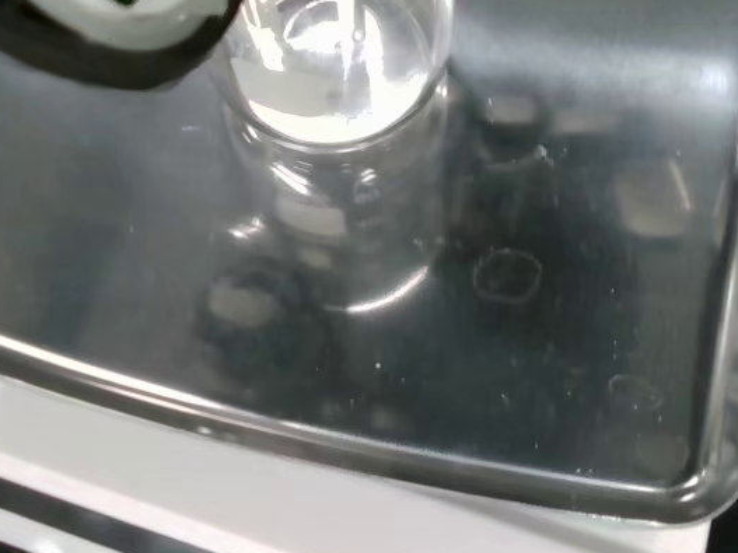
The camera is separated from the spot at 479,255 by 17 cm.
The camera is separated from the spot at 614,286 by 16 cm.
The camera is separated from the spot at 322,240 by 17 cm.
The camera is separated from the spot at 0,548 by 17 cm.
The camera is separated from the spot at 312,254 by 17 cm.
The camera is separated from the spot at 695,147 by 17 cm.
